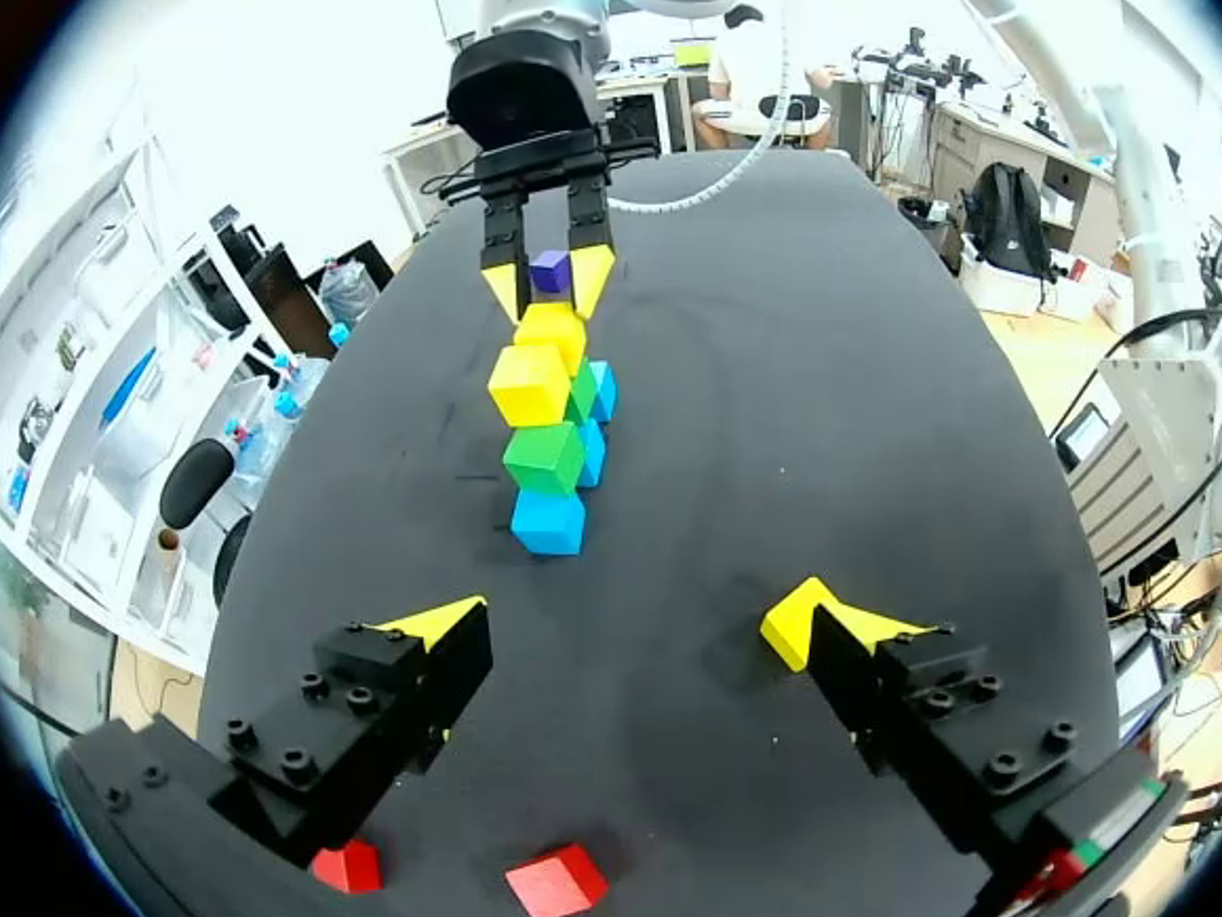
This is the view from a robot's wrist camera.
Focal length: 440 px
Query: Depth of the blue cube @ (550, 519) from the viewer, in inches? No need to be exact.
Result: 9
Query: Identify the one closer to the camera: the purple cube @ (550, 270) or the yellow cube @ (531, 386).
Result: yellow cube
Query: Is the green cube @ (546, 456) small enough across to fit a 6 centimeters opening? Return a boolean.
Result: True
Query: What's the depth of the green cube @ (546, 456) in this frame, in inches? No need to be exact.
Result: 8
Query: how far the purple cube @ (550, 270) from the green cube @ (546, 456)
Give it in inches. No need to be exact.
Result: 10
